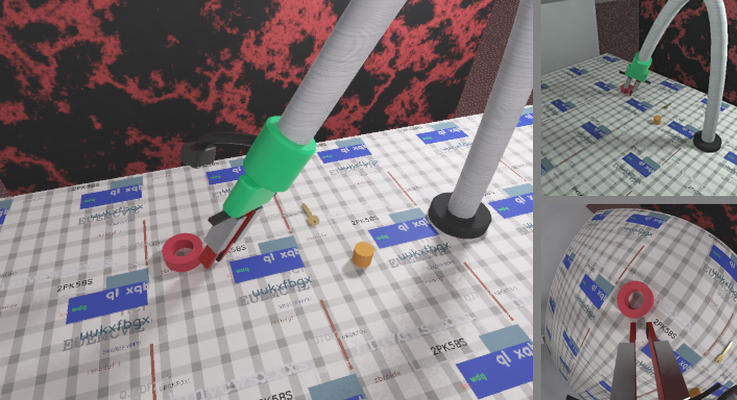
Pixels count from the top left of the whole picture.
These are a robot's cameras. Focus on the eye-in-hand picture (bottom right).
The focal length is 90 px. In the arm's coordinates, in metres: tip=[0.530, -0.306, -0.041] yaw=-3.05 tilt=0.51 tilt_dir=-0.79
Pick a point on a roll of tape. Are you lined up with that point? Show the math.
Roll of tape: at (625, 296)
Where the gripper would land: (642, 325)
Gap right in the image ≈ -0.025 m
Gap up in the image ≈ 0.048 m
Image right, in the arm's axes = (cos(yaw), sin(yaw)) = (cos(-3.05), sin(-3.05)) = (-0.996, -0.091)
Image up, in the arm's axes = (-sin(yaw), cos(yaw)) = (0.091, -0.996)
Move = gap right × image right + gap up × image up = -0.025 × (-0.996, -0.091) + 0.048 × (0.091, -0.996) = (0.029, -0.046) m
New position = tip + move = (0.530, -0.306) + (0.029, -0.046) = (0.559, -0.352) m
Distance to move = √(0.029² + (-0.046)²) = 0.054 m
Lined up (within 0.02 m)? 0.054 ≥ 0.02, so no
